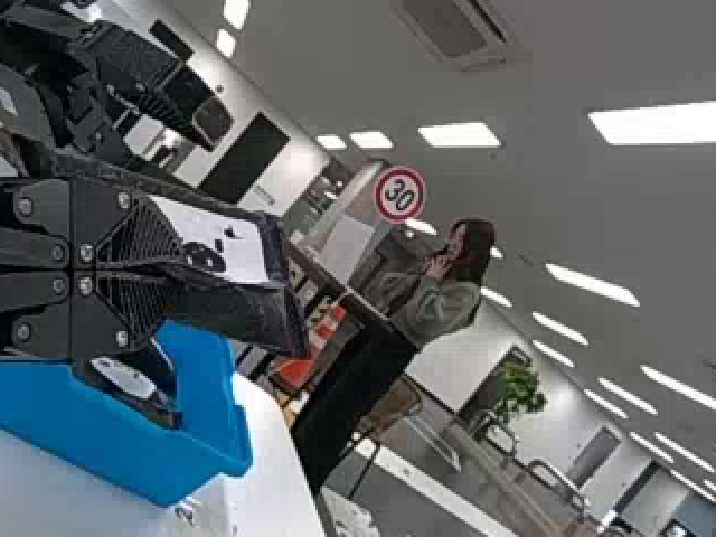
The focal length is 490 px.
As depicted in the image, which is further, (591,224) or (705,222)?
(591,224)

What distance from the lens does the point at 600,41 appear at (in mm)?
2508

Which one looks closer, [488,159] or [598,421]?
[488,159]

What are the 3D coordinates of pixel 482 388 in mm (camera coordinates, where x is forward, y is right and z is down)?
(6693, 1674, 1628)

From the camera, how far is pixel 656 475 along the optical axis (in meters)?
6.87

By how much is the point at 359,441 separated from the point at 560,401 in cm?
531.4

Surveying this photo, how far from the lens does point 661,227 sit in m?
3.48

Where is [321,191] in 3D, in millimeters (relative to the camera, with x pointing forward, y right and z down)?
(7041, -547, -1122)

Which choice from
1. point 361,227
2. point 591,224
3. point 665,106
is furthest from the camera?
point 591,224

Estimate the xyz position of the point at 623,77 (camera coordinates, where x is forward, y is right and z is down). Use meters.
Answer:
(2.606, 1.390, -1.008)

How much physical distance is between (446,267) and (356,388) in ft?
2.27

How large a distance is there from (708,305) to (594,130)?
184.4cm

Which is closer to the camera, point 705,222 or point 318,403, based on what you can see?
point 318,403

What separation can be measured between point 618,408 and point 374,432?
5.76 m

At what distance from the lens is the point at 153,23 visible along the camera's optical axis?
20.999 feet

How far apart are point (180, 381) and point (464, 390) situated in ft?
21.16

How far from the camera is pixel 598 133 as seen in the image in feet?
10.15

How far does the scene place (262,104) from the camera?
6.88 metres

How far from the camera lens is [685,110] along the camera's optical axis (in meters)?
2.41

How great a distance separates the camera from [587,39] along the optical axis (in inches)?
100.67

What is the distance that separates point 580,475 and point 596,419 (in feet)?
2.63

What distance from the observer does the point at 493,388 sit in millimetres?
6655

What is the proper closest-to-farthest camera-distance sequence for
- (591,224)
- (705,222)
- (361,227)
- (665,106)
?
(361,227) < (665,106) < (705,222) < (591,224)
